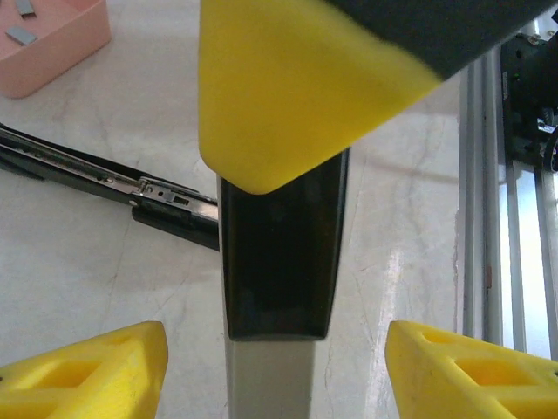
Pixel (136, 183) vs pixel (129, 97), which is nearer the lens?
pixel (136, 183)
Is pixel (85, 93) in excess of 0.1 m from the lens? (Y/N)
Y
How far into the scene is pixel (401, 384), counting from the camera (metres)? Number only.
0.084
